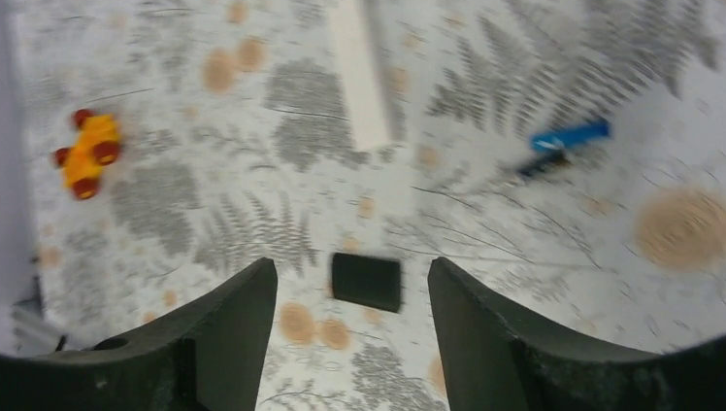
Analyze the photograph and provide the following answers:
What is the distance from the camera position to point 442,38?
283 mm

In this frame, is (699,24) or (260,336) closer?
(260,336)

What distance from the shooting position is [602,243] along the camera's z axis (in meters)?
0.253

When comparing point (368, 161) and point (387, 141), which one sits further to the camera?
point (368, 161)

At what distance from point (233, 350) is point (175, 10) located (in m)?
0.399

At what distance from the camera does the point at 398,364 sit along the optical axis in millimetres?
330

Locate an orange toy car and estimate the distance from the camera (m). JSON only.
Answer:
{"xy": [89, 153], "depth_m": 0.449}

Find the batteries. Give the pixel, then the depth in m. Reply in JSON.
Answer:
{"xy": [570, 135], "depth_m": 0.248}

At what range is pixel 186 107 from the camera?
1.329ft

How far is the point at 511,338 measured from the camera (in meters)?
0.077

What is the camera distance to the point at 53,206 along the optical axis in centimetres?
55.2

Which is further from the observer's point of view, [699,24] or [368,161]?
[368,161]

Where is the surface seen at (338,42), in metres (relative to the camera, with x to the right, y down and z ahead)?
(-0.017, -0.112, 0.291)

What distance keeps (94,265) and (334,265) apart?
0.366 meters

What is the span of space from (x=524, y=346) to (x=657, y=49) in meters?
0.232

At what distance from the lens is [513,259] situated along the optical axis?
0.914ft

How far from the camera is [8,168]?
635mm

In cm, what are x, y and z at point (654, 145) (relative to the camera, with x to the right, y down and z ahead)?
(16.2, -3.3, 23.5)

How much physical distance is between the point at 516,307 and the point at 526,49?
0.211 metres
